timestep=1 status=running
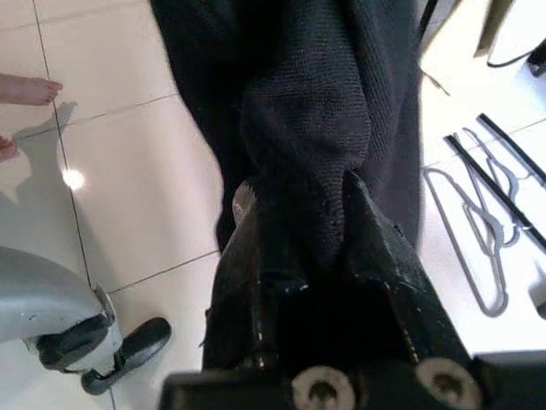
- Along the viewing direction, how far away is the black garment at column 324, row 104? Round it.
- About 7 centimeters
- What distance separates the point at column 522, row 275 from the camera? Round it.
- About 84 centimeters
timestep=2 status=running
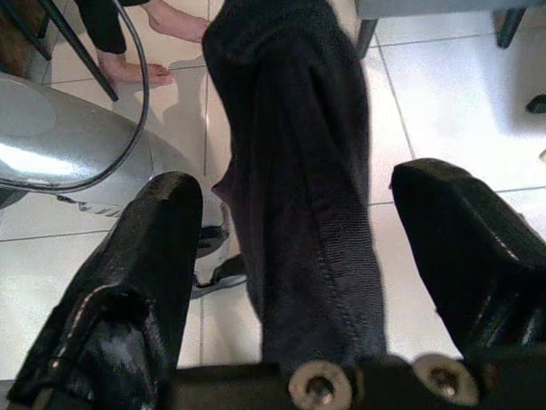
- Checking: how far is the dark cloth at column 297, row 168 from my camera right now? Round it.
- About 10 centimeters
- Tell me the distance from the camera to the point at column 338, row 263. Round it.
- About 9 centimeters
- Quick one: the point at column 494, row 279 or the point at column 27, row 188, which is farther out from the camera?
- The point at column 27, row 188
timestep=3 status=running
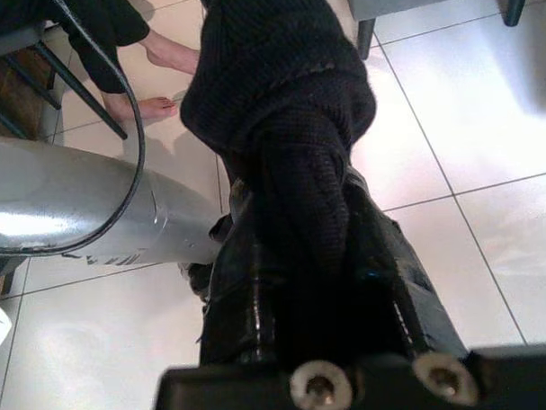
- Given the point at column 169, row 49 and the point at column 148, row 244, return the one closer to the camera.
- The point at column 148, row 244
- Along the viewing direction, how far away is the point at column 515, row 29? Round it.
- About 100 centimeters
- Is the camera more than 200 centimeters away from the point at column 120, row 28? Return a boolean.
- False
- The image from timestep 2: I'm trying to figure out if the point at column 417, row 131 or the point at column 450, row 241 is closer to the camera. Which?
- The point at column 450, row 241
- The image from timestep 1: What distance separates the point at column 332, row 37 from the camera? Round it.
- About 7 centimeters
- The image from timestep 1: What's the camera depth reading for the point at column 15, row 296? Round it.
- About 33 centimeters
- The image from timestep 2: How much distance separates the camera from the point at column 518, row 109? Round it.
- About 95 centimeters
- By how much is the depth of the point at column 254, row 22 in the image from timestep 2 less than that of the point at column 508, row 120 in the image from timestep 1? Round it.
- 95 centimeters
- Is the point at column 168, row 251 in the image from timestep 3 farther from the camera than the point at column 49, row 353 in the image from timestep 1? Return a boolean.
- False
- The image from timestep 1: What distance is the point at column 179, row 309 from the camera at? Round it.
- About 80 centimeters
